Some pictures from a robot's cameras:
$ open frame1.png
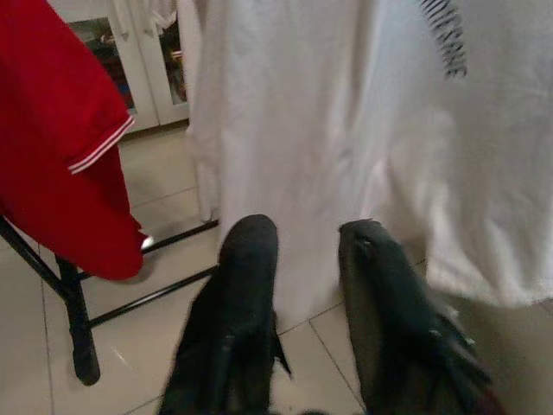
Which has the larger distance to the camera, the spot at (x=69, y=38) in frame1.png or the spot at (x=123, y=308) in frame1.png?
the spot at (x=123, y=308) in frame1.png

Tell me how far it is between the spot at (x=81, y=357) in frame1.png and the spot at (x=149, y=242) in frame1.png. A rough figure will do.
331 mm

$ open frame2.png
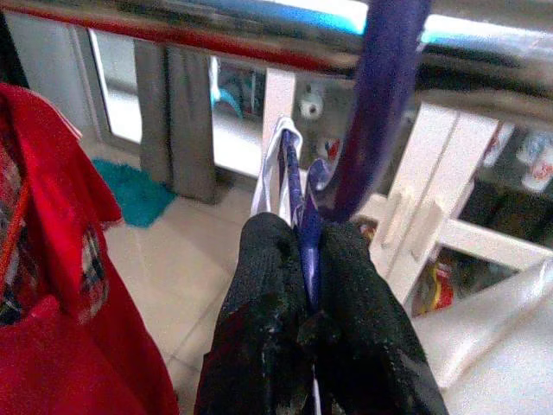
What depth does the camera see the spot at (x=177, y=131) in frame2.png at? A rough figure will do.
1224 mm

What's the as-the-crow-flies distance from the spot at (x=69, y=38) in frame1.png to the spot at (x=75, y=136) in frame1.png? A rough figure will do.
100 mm

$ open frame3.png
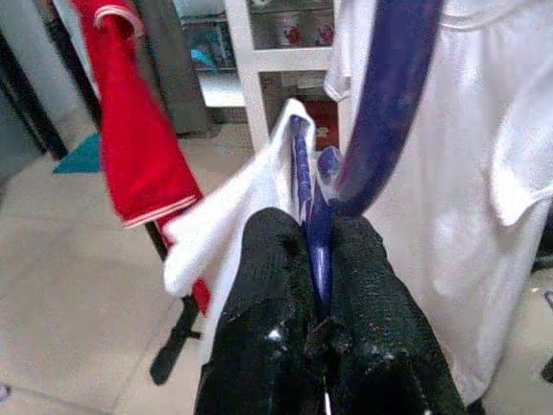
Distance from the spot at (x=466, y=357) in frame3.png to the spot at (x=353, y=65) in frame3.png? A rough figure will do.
586 mm

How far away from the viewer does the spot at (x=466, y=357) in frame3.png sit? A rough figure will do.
743 mm

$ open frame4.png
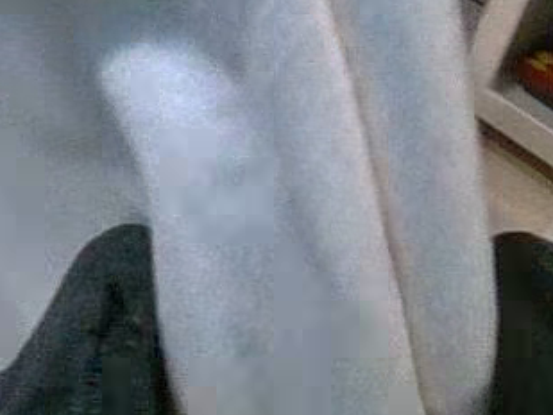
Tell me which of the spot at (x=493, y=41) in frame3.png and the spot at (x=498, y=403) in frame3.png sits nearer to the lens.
the spot at (x=493, y=41) in frame3.png

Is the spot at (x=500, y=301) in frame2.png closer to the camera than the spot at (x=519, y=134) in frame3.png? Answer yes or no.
yes

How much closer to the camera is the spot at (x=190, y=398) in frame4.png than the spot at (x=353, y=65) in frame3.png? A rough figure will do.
528 mm

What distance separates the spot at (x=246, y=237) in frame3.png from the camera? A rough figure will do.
79 mm

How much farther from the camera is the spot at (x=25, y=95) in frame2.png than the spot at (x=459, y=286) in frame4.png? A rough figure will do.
231 mm

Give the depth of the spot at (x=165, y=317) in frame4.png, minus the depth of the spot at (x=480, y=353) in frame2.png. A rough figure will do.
-170 mm

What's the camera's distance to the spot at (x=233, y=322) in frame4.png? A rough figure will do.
71 mm

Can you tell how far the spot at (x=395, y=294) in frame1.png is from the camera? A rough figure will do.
64 mm

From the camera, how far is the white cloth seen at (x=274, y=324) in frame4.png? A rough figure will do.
70 mm

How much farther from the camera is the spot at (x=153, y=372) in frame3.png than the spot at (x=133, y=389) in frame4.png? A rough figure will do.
842 mm

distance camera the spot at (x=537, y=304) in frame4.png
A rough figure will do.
70 mm

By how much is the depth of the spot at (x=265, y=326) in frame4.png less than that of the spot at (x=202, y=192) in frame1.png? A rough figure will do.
897 mm

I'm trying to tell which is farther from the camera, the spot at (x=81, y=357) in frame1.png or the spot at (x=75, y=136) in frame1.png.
the spot at (x=81, y=357) in frame1.png

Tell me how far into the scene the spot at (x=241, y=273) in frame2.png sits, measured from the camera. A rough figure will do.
70 mm

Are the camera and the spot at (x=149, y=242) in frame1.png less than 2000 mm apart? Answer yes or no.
yes

